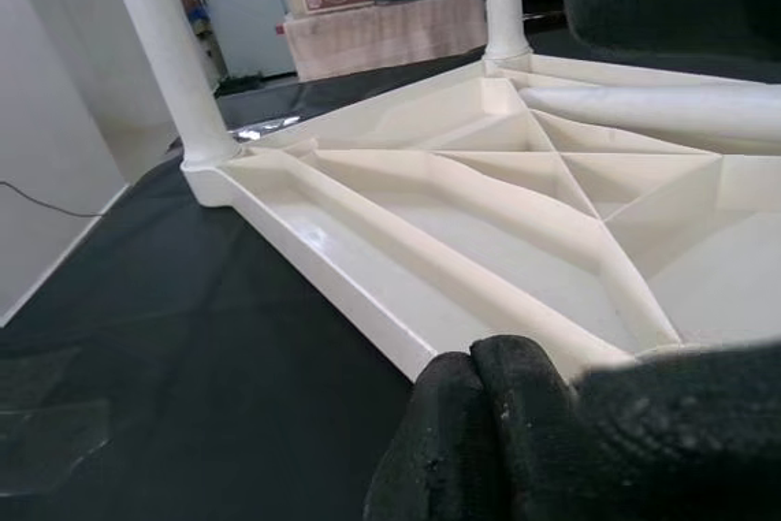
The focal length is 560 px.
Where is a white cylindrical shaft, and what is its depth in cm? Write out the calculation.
Pixel: (153, 3)
Opposite edges: (156, 75), (198, 59)
Size in the image = √((198 − 156)² + (75 − 59)²) = 45 px
True size ≈ 3.4 cm
Depth = focal length × true size ÷ size in the image = 560 × 3.4 ÷ 45 = 42.3 cm
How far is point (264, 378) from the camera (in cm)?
29.2
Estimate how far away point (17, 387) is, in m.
0.324
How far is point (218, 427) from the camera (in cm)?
26.8
